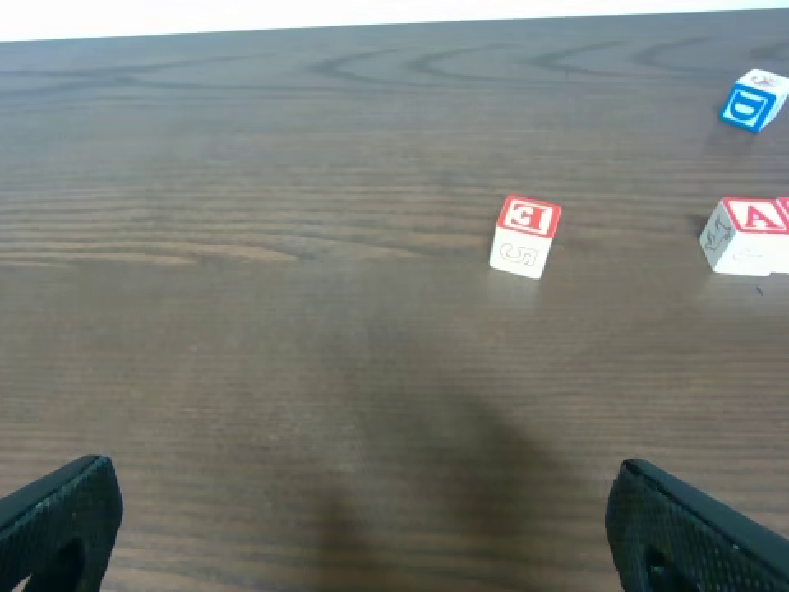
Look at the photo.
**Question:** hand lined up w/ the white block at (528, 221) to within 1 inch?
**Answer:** no

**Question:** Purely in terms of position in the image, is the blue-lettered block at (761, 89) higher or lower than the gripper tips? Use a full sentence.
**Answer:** In the image, the blue-lettered block at (761, 89) appears higher than the gripper tips.

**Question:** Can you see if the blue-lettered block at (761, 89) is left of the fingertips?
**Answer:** no

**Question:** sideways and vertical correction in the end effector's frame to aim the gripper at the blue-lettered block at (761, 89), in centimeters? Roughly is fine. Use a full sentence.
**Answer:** To line the gripper up with the blue-lettered block at (761, 89) in its own frame, it should move 28 centimeters right and 4 centimeters up.

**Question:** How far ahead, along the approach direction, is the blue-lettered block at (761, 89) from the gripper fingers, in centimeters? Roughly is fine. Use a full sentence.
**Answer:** Measured along the approach axis, the fingertips are short of the blue-lettered block at (761, 89) by 33 centimeters.

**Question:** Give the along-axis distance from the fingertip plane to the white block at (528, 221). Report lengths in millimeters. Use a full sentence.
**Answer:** In the gripper's forward direction, the gap from the tips to the white block at (528, 221) measures 205 millimeters.

